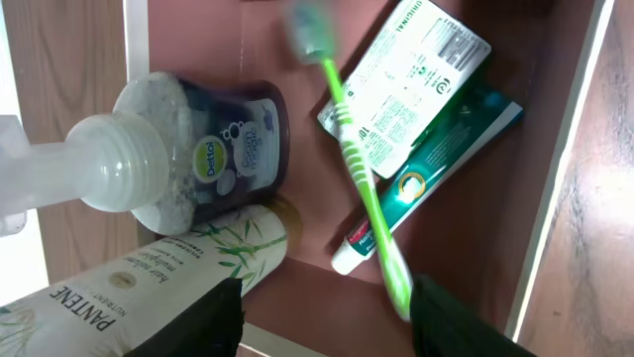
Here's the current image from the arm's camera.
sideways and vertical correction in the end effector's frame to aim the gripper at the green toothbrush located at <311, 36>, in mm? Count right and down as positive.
[-5, -64]

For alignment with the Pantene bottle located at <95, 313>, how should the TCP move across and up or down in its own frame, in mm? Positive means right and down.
[-84, 27]

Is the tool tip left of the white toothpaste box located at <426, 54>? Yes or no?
Yes.

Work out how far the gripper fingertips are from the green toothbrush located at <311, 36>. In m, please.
0.163

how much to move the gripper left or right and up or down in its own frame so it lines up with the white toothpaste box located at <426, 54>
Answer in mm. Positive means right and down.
[54, -58]

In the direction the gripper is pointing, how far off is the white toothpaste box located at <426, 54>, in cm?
10.1

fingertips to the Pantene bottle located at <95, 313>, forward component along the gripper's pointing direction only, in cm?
1.5

